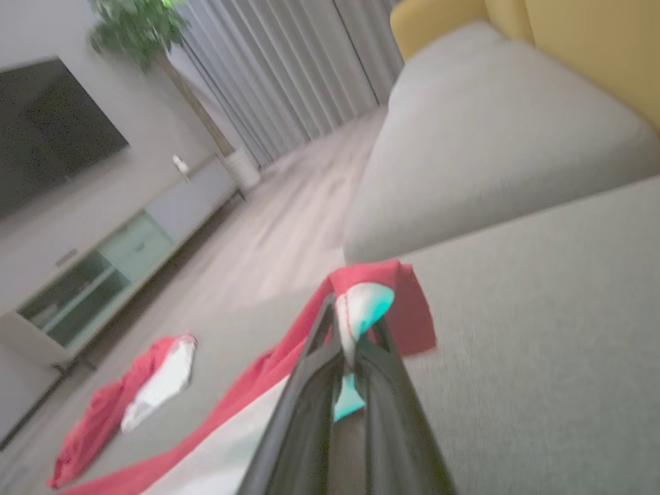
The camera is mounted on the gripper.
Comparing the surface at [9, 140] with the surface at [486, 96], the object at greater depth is the surface at [9, 140].
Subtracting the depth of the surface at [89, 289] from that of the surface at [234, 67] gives 6 feet.
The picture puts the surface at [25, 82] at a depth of 8 feet.
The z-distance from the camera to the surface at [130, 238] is 8 feet.
